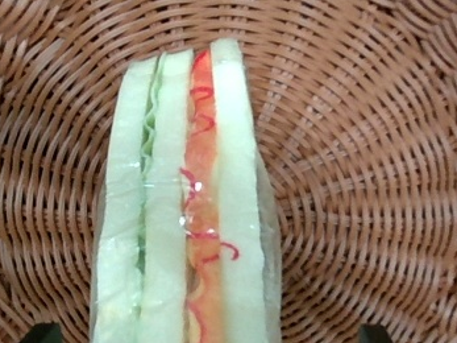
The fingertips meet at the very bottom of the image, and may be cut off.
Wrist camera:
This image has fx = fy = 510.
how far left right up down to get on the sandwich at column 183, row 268 left by 0.3 in; up by 1.1 in
